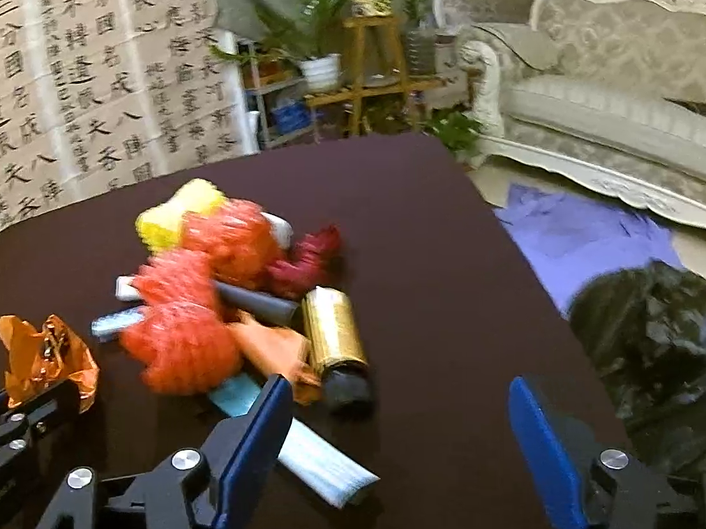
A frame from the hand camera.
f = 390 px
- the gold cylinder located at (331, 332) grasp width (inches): 0.9
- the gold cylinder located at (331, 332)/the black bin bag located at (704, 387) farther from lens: black bin bag
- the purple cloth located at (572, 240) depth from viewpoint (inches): 51.6
